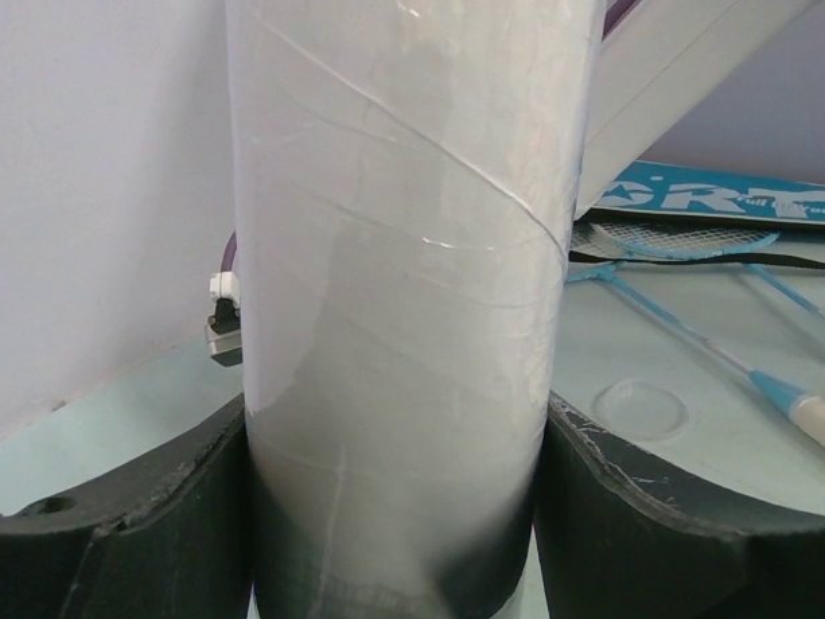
Q1. Estimate the camera's range to the white tube located at 409,100. No need to be exact.
A1. About 0.07 meters

